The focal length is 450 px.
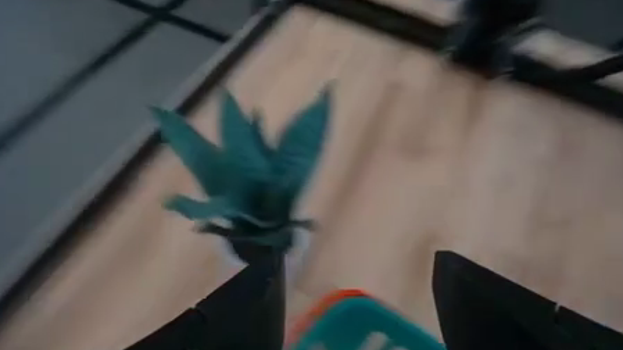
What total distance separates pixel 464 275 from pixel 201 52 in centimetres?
219.1

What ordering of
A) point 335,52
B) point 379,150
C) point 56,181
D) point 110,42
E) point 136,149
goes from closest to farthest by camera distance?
point 136,149, point 379,150, point 335,52, point 56,181, point 110,42

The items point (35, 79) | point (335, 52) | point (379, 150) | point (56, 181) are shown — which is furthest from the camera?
point (35, 79)

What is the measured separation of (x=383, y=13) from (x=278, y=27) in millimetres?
212

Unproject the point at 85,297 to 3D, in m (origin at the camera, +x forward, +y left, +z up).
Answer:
(0.508, 0.258, -0.140)

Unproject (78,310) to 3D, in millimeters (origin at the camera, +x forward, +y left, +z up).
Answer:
(499, 262, -152)

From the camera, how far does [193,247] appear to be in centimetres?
55.5

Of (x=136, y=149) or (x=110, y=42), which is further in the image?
(x=110, y=42)

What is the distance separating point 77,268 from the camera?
0.53m

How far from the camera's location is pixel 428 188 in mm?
640

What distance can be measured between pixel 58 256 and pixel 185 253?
0.14m

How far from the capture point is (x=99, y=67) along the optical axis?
2007mm

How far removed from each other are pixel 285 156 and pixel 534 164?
1.466 feet

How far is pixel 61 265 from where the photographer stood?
0.53 meters

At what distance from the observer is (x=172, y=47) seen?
2.12 meters

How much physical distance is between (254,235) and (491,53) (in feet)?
2.02

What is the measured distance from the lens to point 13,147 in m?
1.69

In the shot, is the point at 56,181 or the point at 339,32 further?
the point at 56,181

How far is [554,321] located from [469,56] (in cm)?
82.6

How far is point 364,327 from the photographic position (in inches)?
17.18

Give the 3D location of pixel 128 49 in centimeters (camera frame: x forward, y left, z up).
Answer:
(209.7, 83.9, 57.4)

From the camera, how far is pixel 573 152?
27.79 inches

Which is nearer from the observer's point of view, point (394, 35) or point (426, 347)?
point (426, 347)
